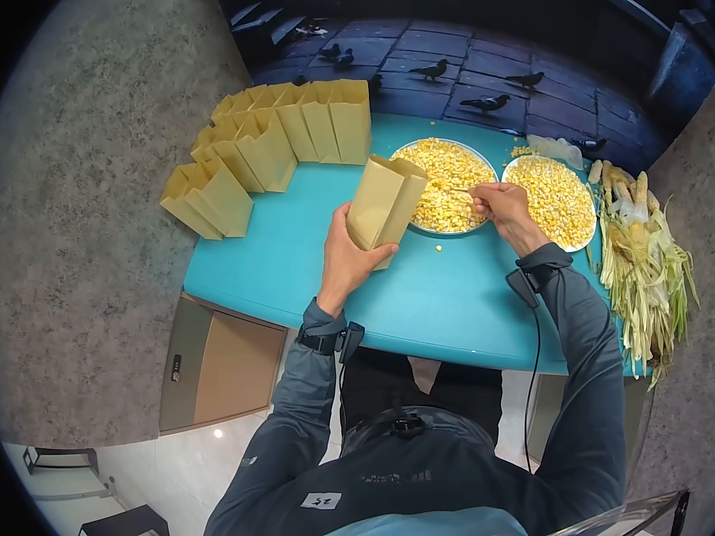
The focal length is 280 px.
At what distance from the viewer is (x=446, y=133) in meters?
0.601

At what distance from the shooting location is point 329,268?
414mm

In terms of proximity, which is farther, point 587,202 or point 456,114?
point 456,114

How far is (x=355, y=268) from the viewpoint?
40.9cm

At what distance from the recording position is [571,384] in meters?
0.282

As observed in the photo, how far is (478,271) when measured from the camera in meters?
0.484

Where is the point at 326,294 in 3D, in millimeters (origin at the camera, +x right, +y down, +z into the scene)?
(-46, 39, 406)

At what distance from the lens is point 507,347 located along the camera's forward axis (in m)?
0.424

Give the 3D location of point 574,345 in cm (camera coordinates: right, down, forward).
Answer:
(32.0, 11.8, 30.0)

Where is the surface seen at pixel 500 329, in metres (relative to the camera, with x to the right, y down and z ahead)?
(0.256, 0.113, 0.439)

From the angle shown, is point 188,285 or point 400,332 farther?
point 188,285

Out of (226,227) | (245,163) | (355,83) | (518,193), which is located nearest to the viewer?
(518,193)

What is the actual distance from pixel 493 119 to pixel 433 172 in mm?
267

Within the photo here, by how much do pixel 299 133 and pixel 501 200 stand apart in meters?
0.428

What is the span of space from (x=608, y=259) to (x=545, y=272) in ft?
0.886

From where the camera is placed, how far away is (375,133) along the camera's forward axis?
638 millimetres

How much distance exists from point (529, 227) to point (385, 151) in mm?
385

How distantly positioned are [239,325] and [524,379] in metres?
1.220

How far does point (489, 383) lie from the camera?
621 millimetres

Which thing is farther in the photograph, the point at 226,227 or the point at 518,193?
the point at 226,227

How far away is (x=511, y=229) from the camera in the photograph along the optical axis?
391 mm

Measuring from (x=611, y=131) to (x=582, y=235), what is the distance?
1.095 feet

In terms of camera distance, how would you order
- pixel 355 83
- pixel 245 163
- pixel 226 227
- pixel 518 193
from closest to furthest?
1. pixel 518 193
2. pixel 355 83
3. pixel 245 163
4. pixel 226 227
